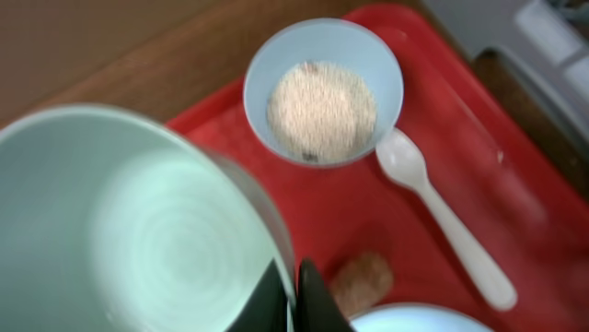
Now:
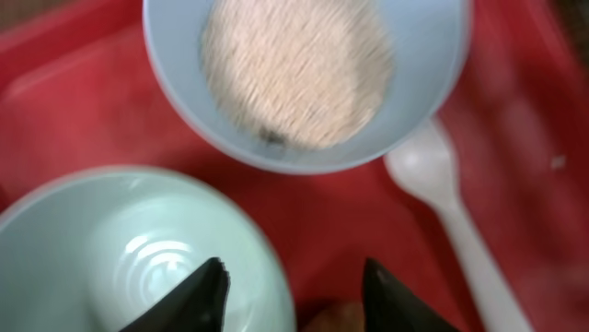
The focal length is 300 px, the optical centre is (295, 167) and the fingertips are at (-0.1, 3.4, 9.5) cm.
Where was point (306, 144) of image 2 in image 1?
[329, 159]
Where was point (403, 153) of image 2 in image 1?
[387, 156]
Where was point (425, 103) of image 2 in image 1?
[390, 119]
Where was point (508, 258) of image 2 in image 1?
[473, 222]
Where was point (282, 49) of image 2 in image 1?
[310, 109]
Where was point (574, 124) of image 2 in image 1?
[504, 130]
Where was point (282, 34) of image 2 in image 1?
[310, 101]
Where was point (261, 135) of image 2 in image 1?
[303, 157]
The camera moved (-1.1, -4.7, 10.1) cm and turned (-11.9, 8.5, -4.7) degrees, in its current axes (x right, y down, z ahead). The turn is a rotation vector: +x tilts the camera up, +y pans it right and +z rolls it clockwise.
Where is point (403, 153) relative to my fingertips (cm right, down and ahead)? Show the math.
Same point in image 1: (387, 156)
Lens distortion: small
With the camera's turn undone = (387, 156) rotated by (11.9, -8.5, 4.7) degrees = (345, 99)
Parallax in x = 345 - 403 = -58 px
Pixels from centre = 345 - 295 = 50 px
Depth = (focal length × move right - pixels from centre × move ahead) / parallax = (300 × (-1.1) - 50 × 10.1) / (-58) = (-330 - 505) / (-58) = -835 / (-58) = 14.4 cm
Right of the camera = (x - centre x) × depth / focal length = (403 - 295) × 14.4 / 300 = 5.2 cm
Down from the camera = (y - centre y) × depth / focal length = (153 - 167) × 14.4 / 300 = -0.7 cm
Offset = (right, down, depth) - fingertips = (5.2, -0.7, 14.4) - (-0.1, 3.4, 9.5) = (5.3, -4.1, 4.9) cm
Is that point where the fingertips would close? no
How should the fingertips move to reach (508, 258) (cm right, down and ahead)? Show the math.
Same point in image 1: (473, 222)
Lens distortion: small
With the camera's turn undone = (473, 222) rotated by (11.9, -8.5, 4.7) degrees = (412, 169)
Parallax in x = 412 - 508 = -96 px
Pixels from centre = 412 - 295 = 117 px
Depth = (focal length × move right - pixels from centre × move ahead) / parallax = (300 × (-1.1) - 117 × 10.1) / (-96) = (-330 - 1181.7) / (-96) = -1511.7 / (-96) = 15.7 cm
Right of the camera ≈ 11.3 cm
Down from the camera ≈ 4.8 cm
Offset = (right, down, depth) - fingertips = (11.3, 4.8, 15.7) - (-0.1, 3.4, 9.5) = (11.4, 1.4, 6.2) cm
Is that point where the fingertips would close? no
